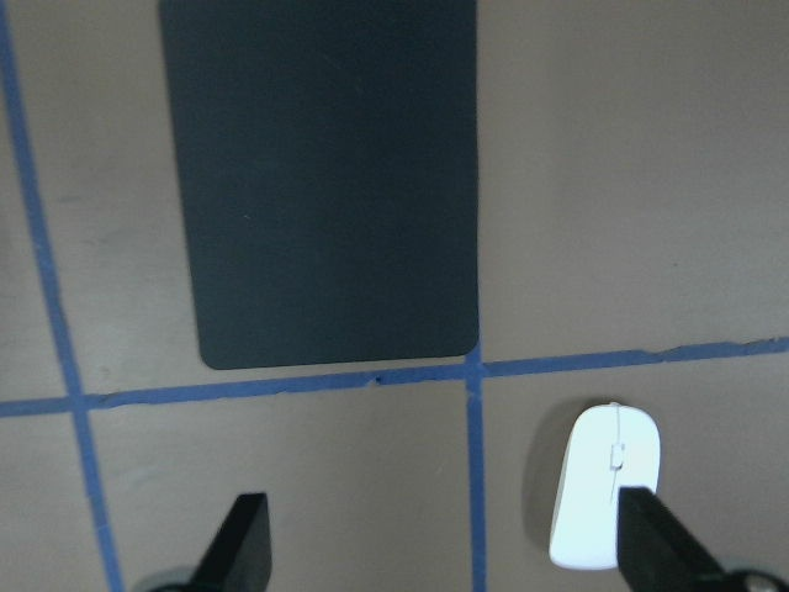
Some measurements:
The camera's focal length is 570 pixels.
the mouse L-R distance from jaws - 12 cm right
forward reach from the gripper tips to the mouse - 18 cm
